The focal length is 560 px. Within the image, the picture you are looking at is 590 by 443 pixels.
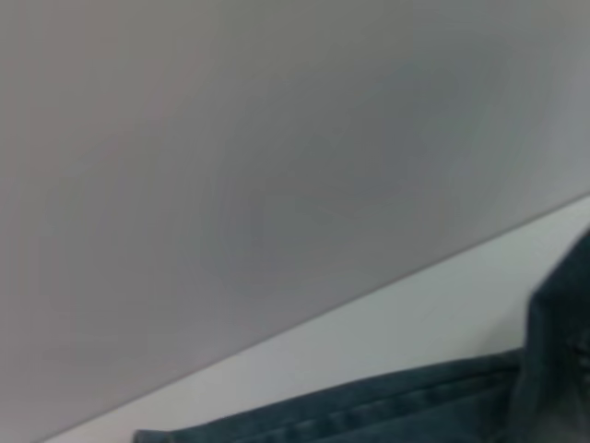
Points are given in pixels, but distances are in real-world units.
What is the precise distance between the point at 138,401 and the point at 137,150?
145mm

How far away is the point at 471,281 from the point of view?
395mm

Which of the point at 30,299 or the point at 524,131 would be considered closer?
the point at 30,299

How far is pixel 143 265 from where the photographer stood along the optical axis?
0.980 ft

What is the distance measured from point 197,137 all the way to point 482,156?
217mm

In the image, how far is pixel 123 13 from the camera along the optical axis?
240 millimetres

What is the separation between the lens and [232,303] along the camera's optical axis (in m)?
0.34

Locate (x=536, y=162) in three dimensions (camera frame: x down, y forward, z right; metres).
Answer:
(-0.047, 0.436, 0.190)

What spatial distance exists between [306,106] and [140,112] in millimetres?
91

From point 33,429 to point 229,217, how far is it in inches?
6.06

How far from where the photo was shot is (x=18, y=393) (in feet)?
0.95

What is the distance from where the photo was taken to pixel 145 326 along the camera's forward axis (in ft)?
1.04

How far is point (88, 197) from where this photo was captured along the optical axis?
0.27 m

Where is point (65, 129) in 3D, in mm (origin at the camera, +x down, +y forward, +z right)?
(-41, 248, -98)

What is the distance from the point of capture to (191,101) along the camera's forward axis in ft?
0.90

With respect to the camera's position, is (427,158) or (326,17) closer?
(326,17)

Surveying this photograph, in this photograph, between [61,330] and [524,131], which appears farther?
[524,131]

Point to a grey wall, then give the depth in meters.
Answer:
[277, 138], 0.307 meters
